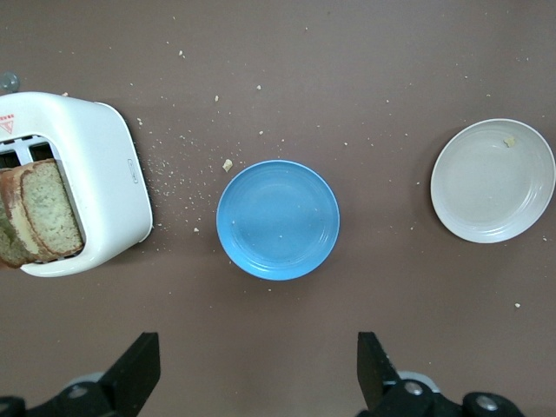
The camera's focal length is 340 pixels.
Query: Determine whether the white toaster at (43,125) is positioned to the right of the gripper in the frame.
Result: No
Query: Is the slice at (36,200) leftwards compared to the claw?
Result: Yes
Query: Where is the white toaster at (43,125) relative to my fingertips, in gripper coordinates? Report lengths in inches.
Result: 10.3 inches to the left, then 5.6 inches up, then 9.0 inches forward
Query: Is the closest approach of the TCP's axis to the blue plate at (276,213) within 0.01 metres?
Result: No
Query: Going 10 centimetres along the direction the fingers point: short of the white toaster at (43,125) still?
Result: Yes
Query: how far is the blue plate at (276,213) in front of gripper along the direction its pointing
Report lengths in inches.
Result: 15.6 inches
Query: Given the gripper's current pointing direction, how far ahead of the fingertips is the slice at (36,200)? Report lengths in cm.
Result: 21.3 centimetres
